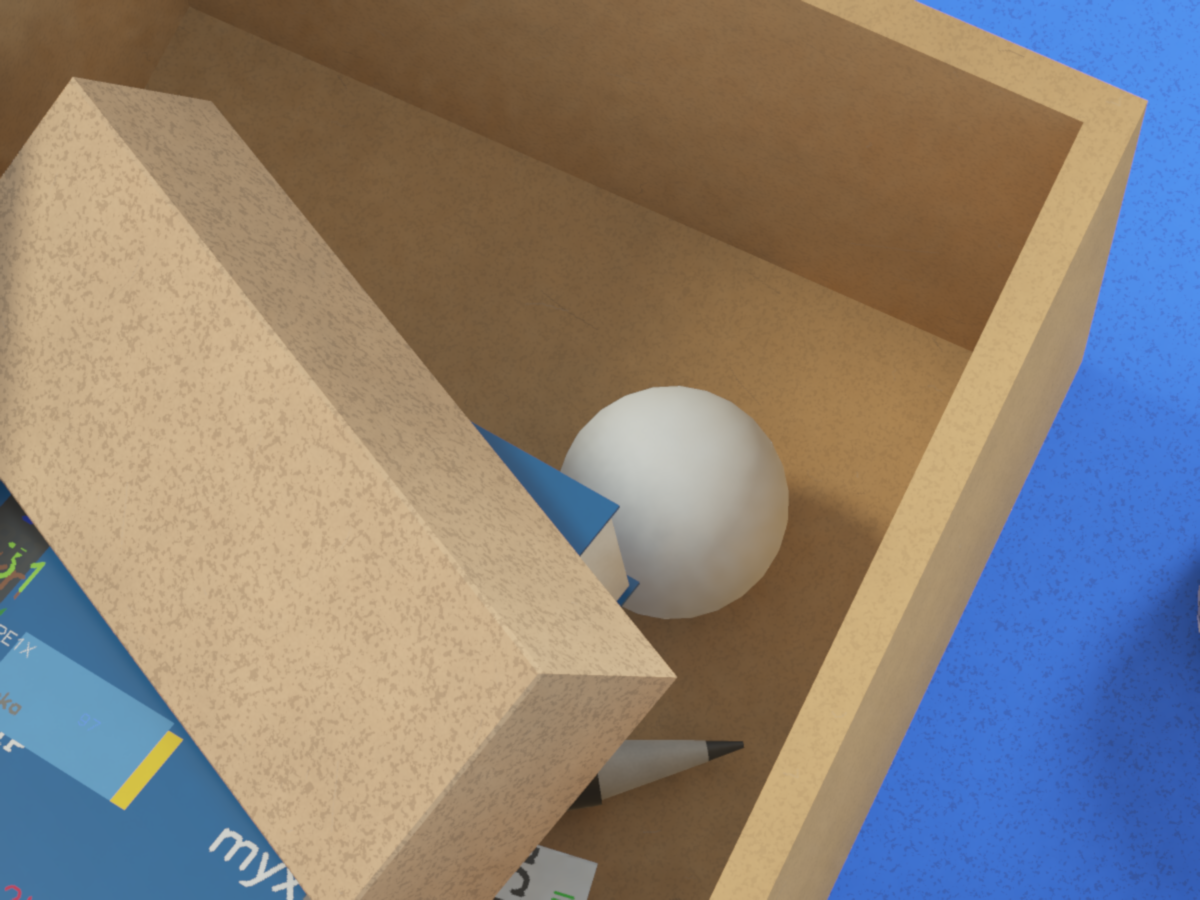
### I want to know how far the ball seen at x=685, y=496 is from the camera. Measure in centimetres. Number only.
113

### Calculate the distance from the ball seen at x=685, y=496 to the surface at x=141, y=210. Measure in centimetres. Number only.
16

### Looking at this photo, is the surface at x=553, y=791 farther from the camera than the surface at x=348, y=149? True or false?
false

